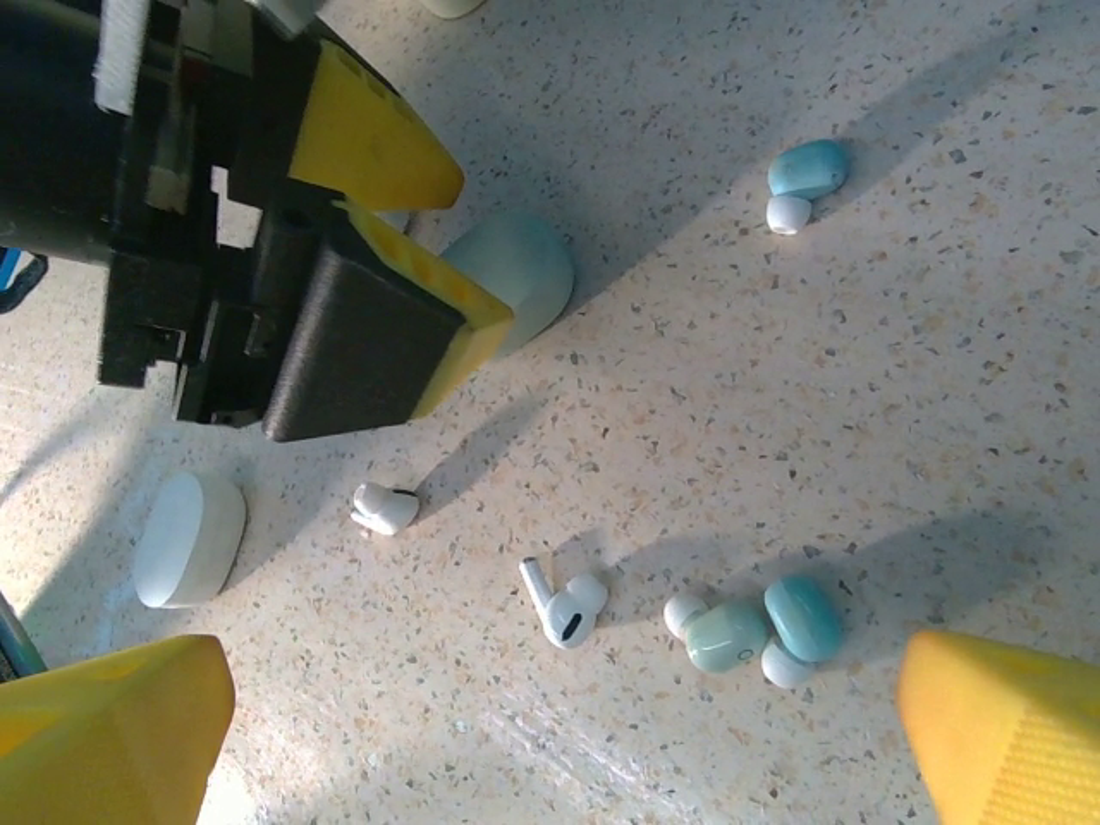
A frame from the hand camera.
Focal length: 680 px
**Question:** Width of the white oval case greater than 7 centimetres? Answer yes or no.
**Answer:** No

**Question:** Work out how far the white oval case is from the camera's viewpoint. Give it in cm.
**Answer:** 28.1 centimetres

